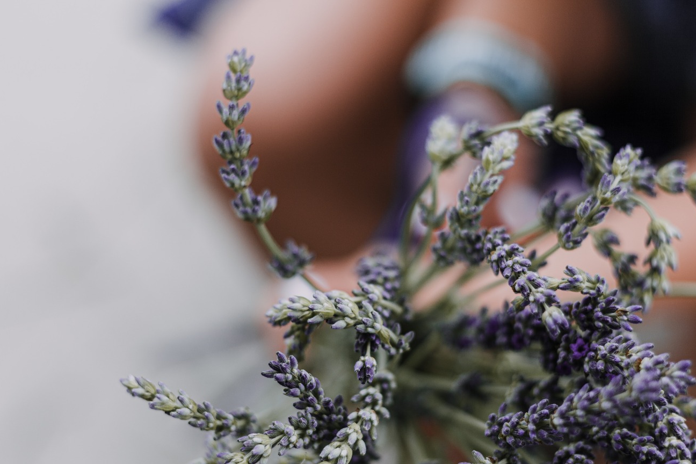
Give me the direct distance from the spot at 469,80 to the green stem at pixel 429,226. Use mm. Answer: Roughly 159 mm
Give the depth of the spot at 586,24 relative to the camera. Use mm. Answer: Roughly 432 mm
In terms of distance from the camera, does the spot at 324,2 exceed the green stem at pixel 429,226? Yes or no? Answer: Yes
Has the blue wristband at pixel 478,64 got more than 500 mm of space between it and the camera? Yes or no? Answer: No
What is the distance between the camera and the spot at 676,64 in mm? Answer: Roughly 402 mm
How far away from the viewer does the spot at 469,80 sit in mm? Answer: Roughly 372 mm
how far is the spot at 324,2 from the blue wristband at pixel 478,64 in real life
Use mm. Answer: Roughly 76 mm
